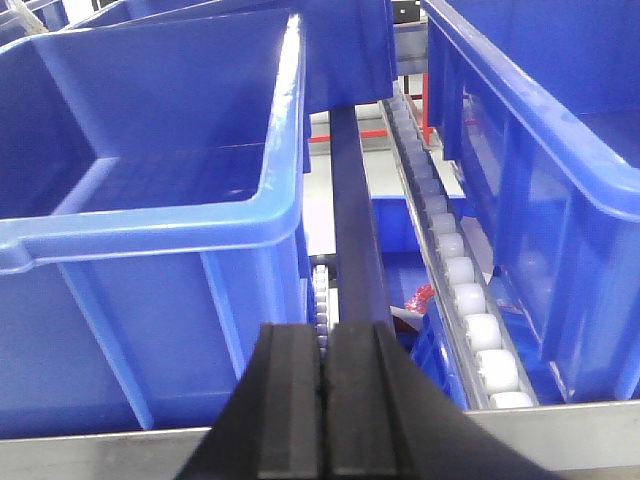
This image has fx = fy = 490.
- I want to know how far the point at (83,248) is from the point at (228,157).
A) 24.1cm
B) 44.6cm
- B)
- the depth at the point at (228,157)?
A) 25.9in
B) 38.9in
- A)
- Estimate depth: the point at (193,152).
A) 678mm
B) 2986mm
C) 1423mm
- A)
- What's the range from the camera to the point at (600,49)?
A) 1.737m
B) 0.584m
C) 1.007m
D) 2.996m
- B)
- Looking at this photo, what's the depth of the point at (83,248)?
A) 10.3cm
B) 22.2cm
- B)
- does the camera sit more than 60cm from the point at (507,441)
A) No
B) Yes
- A)
